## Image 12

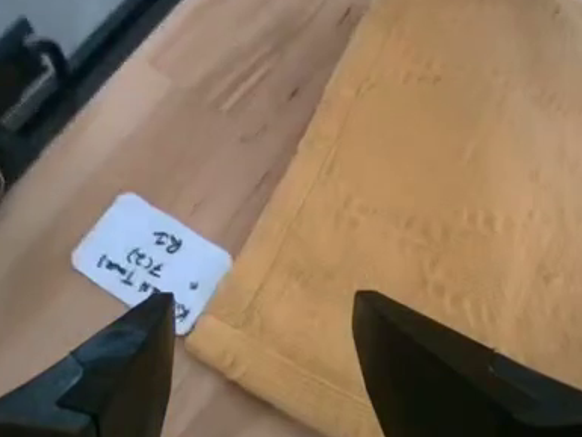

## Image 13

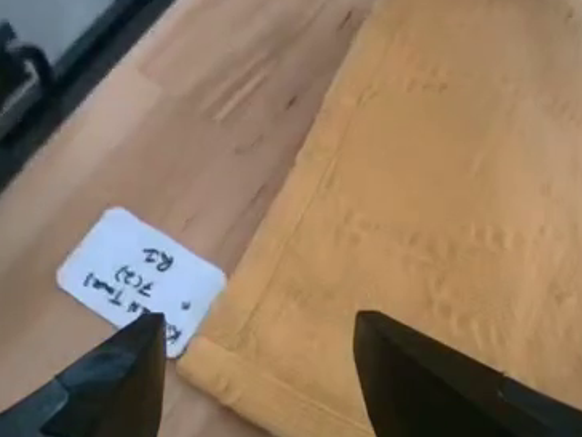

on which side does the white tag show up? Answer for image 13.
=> Left.
